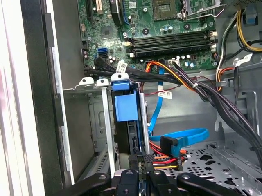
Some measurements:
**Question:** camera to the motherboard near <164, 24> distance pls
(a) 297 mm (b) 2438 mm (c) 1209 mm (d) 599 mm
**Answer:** a

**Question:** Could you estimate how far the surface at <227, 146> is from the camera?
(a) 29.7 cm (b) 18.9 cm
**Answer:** a

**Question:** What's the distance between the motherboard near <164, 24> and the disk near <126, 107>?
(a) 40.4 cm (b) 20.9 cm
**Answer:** b

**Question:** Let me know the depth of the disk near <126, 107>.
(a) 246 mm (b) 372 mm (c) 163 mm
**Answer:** c

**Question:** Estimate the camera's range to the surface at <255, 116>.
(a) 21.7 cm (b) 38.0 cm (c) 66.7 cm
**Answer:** a

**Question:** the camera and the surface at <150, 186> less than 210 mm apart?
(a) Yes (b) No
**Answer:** a

